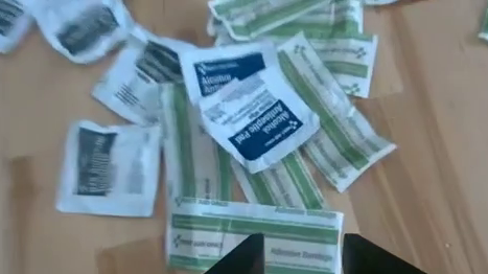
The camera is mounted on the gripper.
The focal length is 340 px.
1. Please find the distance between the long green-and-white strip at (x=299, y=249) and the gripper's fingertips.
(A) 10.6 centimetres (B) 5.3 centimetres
B
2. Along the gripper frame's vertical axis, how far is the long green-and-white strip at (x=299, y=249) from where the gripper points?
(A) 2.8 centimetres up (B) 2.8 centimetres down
B
